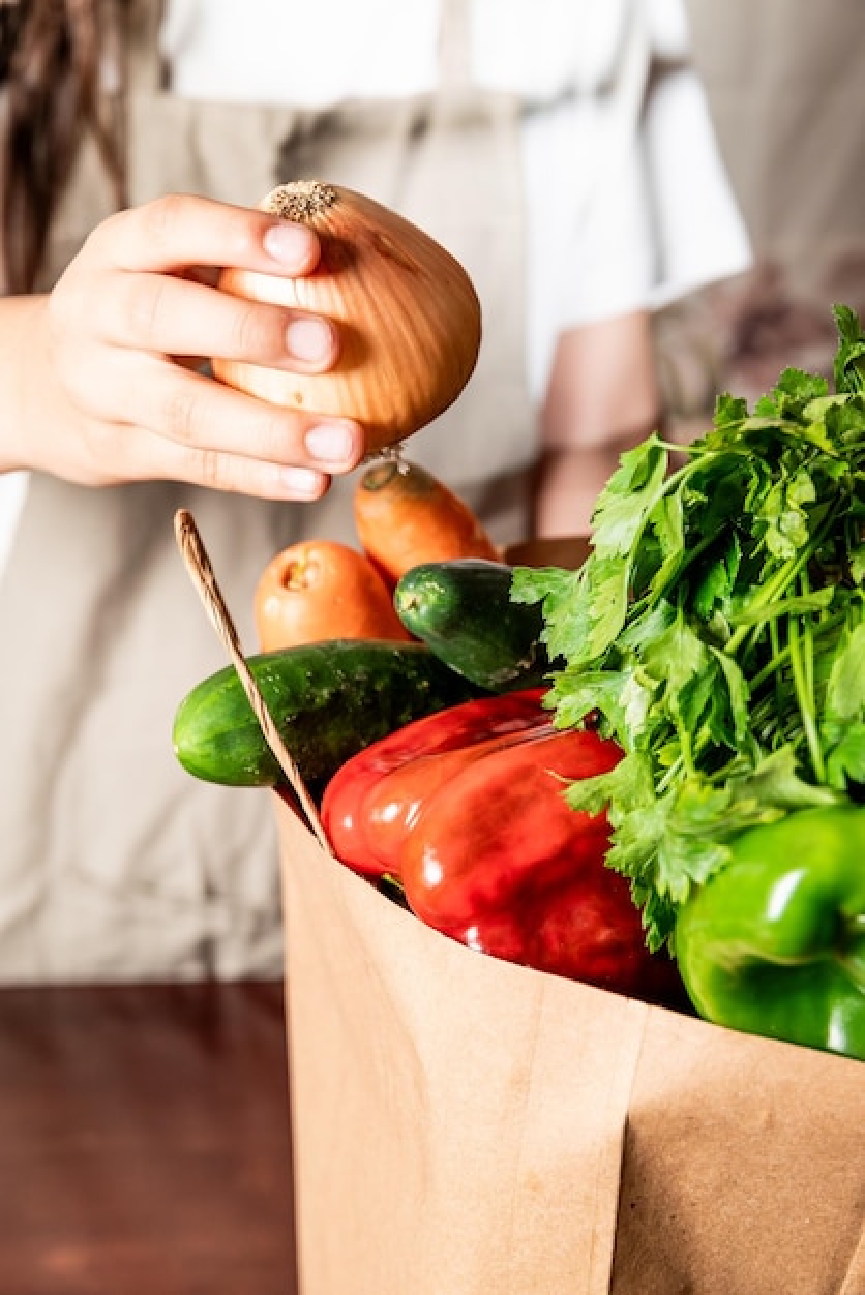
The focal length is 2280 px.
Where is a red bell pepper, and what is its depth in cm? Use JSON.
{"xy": [497, 842], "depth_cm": 65.2}
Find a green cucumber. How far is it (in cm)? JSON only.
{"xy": [311, 708], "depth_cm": 75.0}
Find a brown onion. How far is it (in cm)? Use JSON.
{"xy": [369, 315], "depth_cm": 69.0}
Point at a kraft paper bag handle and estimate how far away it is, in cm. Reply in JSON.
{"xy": [236, 658], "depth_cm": 68.7}
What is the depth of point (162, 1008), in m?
1.07
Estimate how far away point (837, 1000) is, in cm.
61.3
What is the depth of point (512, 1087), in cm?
61.5
